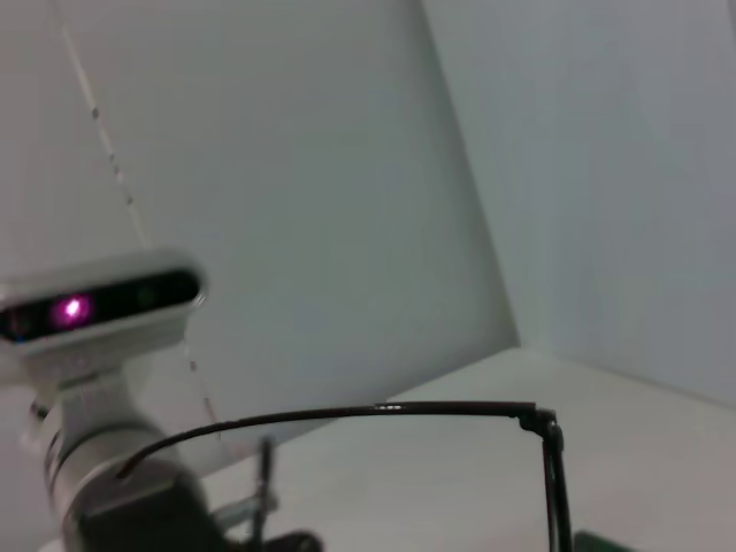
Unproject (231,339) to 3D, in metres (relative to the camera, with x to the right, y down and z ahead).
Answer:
(-0.153, 0.066, 0.738)

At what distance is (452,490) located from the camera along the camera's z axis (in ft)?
1.947

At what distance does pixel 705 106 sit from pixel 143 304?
40.2 cm

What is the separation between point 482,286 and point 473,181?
0.128 metres

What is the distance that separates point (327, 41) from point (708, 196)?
42.0 centimetres

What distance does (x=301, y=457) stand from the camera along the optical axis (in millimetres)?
740

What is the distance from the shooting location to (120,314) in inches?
10.31

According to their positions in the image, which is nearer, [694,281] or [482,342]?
[694,281]

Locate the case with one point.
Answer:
[598,541]

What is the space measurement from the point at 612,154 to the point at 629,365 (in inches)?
8.29

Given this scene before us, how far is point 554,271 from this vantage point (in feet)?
2.398

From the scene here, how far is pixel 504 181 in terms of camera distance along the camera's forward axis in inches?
29.82

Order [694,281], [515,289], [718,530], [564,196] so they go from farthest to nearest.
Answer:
[515,289]
[564,196]
[694,281]
[718,530]

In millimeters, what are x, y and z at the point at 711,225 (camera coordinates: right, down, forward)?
(246, -38, 516)

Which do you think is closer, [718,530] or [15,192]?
[718,530]

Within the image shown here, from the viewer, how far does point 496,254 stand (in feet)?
2.756

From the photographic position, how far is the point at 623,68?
1.768ft

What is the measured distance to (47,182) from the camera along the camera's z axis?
0.660m
